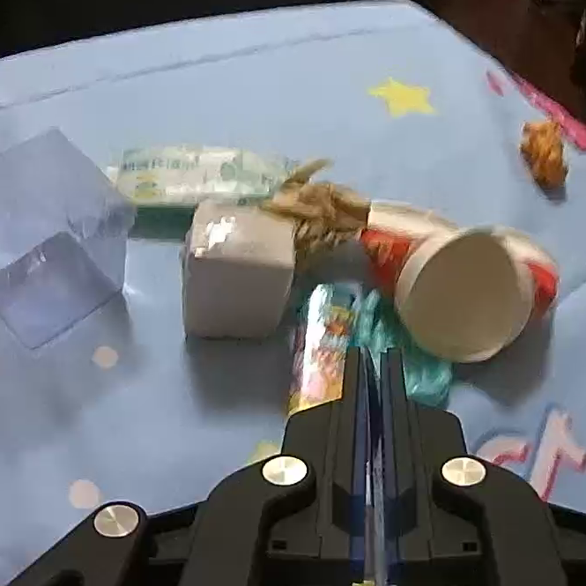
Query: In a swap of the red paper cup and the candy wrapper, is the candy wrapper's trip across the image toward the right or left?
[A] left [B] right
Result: B
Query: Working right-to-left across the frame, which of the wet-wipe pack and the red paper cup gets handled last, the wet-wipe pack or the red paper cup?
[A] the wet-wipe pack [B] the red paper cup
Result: A
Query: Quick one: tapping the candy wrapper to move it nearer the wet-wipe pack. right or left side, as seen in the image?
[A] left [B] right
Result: B
